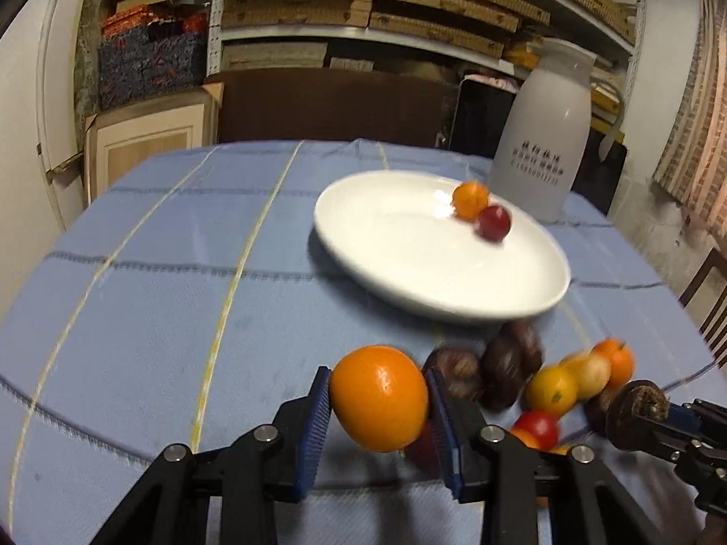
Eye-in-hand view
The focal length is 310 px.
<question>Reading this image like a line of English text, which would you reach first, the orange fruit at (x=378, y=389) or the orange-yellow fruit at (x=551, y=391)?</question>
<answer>The orange fruit.</answer>
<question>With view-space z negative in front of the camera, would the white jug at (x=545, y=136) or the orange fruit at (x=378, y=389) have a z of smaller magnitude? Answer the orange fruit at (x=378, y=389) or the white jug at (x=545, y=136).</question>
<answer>The orange fruit.</answer>
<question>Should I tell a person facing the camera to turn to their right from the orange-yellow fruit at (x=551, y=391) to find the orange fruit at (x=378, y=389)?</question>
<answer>Yes.</answer>
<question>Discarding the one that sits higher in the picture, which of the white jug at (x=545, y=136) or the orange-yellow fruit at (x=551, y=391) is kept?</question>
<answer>The orange-yellow fruit.</answer>
